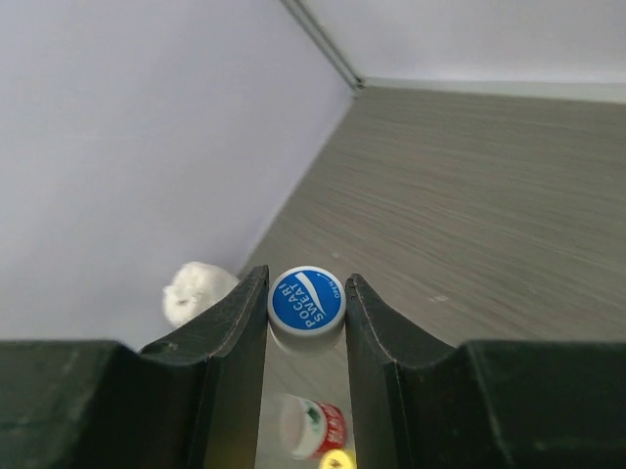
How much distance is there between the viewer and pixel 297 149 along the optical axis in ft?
2.910

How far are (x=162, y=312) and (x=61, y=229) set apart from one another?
272mm

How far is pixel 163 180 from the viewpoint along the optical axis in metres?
0.744

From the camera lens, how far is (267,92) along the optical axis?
0.798m

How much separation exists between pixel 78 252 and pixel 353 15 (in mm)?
673

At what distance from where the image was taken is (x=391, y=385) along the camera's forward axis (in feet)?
0.205

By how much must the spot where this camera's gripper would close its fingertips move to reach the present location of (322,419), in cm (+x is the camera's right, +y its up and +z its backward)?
(1.2, -19.1, -28.0)

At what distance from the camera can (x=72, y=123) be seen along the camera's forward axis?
2.069 ft

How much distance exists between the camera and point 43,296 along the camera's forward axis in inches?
27.46

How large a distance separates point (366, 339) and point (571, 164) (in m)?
0.509

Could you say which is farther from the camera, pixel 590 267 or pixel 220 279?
pixel 220 279

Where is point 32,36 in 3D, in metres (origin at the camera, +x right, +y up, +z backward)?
(-0.421, 0.296, -0.568)

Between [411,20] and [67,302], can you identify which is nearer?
[411,20]

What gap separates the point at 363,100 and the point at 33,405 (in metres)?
0.860

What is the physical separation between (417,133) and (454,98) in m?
0.084

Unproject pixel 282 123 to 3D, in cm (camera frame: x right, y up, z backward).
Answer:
(-7.1, 24.3, -84.2)

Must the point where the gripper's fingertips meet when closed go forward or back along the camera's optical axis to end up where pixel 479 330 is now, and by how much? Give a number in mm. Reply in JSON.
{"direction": "forward", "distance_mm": 308}

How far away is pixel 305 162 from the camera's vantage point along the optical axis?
858mm

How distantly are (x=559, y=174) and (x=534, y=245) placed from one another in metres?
0.102

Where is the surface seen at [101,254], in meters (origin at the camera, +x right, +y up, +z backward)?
(-0.408, -0.039, -0.728)

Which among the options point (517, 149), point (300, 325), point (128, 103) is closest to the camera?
point (300, 325)

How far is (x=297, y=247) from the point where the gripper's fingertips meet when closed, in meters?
0.590

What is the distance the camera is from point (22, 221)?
63.9cm

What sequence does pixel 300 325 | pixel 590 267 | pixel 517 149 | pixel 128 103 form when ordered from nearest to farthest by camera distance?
pixel 300 325, pixel 590 267, pixel 517 149, pixel 128 103

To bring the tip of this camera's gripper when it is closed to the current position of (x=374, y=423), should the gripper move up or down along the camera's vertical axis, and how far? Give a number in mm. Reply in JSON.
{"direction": "down", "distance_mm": 22}

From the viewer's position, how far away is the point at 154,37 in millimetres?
652
